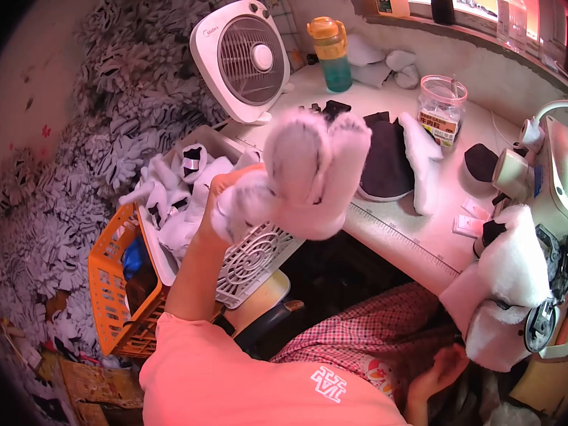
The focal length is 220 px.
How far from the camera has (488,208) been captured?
0.268 metres

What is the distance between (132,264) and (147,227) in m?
0.315

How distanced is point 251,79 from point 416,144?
0.446m

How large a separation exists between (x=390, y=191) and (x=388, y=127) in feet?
0.443

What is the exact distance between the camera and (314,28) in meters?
0.399

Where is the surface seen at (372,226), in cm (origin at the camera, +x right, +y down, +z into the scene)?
(15.1, 2.4, 35.2)

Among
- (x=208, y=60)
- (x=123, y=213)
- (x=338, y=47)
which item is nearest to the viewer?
(x=208, y=60)

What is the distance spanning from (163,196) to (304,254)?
2.637 ft

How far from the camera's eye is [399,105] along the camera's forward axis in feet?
1.462

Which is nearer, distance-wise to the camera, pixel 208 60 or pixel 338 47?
pixel 208 60

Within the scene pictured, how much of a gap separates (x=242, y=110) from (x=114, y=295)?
80.0cm

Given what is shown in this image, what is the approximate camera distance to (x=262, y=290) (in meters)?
0.609

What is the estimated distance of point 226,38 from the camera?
390 mm

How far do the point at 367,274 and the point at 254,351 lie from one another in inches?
26.39

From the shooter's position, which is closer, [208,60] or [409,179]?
[409,179]

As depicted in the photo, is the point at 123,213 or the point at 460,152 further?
the point at 123,213

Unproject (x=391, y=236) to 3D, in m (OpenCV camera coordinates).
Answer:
(0.179, 0.041, 0.333)

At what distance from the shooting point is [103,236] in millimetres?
647

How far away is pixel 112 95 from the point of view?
2.743ft

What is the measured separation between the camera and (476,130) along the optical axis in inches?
13.77

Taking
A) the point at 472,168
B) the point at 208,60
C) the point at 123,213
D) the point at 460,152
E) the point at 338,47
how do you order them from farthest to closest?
the point at 123,213
the point at 338,47
the point at 208,60
the point at 460,152
the point at 472,168

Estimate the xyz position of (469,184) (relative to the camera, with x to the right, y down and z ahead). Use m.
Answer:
(0.360, -0.054, 0.309)

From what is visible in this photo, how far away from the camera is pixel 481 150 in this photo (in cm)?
29.3
